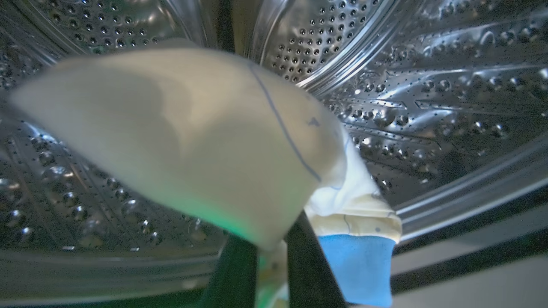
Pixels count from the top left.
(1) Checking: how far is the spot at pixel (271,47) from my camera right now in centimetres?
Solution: 29.5 cm.
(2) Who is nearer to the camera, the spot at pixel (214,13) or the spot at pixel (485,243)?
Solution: The spot at pixel (485,243).
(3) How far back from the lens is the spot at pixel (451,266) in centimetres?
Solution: 11.0 cm.
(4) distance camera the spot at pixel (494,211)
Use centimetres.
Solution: 10.5 cm.
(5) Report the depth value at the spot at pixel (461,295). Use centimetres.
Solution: 10.3 cm.
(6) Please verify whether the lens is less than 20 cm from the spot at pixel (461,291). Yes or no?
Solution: Yes.
